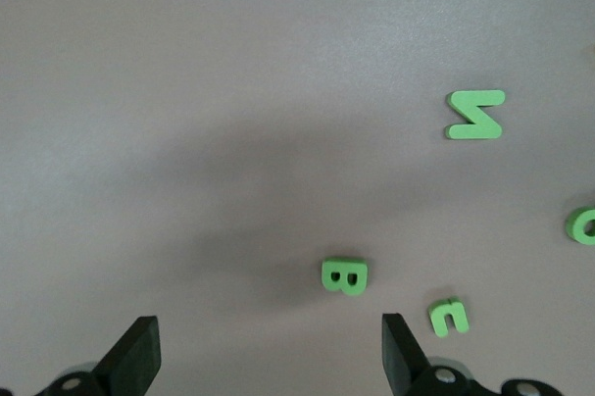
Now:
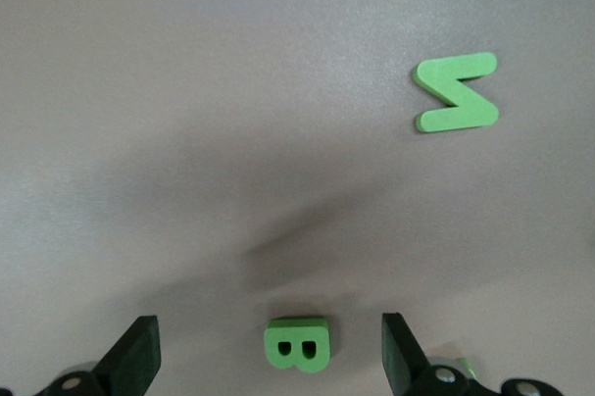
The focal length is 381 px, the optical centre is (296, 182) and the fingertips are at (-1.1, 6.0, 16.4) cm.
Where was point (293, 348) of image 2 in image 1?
[341, 277]
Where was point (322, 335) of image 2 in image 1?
[363, 270]
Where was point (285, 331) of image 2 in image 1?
[337, 265]
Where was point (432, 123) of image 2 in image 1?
[457, 133]
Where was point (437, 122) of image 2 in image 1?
[460, 133]
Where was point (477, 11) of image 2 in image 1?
[496, 61]
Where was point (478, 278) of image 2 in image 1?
[474, 242]
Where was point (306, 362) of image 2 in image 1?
[349, 287]
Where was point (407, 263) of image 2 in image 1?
[426, 226]
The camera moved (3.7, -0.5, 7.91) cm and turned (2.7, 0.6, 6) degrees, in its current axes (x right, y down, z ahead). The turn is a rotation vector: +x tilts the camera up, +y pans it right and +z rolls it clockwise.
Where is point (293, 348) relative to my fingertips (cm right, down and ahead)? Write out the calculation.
Same point in image 1: (341, 277)
Lens distortion: small
Without the rotation = (341, 277) rotated by (-2.7, -0.6, -6) degrees = (348, 291)
Parallax in y = 291 - 348 = -57 px
Pixels from centre = 291 - 182 = 109 px
Depth = (focal length × move down - pixels from centre × move ahead) / parallax = (381 × (-0.5) - 109 × 7.91) / (-57) = (-190.5 - 862.19) / (-57) = -1052.69 / (-57) = 18.5 cm
Right of the camera = (x - centre x) × depth / focal length = (293 - 296) × 18.5 / 381 = -0.1 cm
Down from the camera = (y - centre y) × depth / focal length = (348 - 182) × 18.5 / 381 = 8.1 cm
From the fingertips = (right, down, depth) - fingertips = (-0.1, 8.1, 18.5) - (-1.1, 6.0, 16.4) = (1.0, 2.1, 2.1) cm
If I closed now, would that point be between the fingertips? no
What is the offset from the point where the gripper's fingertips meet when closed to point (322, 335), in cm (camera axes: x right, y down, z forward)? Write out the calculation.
Same point in image 1: (363, 270)
Lens distortion: small
Without the rotation = (363, 270) rotated by (-2.7, -0.6, -6) degrees = (370, 282)
Parallax in y = 282 - 335 = -53 px
Pixels from centre = 282 - 182 = 100 px
Depth = (focal length × move down - pixels from centre × move ahead) / parallax = (381 × (-0.5) - 100 × 7.91) / (-53) = (-190.5 - 791) / (-53) = -981.5 / (-53) = 18.5 cm
Right of the camera = (x - centre x) × depth / focal length = (322 - 296) × 18.5 / 381 = 1.3 cm
Down from the camera = (y - centre y) × depth / focal length = (335 - 182) × 18.5 / 381 = 7.4 cm
From the fingertips = (right, down, depth) - fingertips = (1.3, 7.4, 18.5) - (-1.1, 6.0, 16.4) = (2.4, 1.4, 2.1) cm
If I closed now, would that point be between the fingertips? no
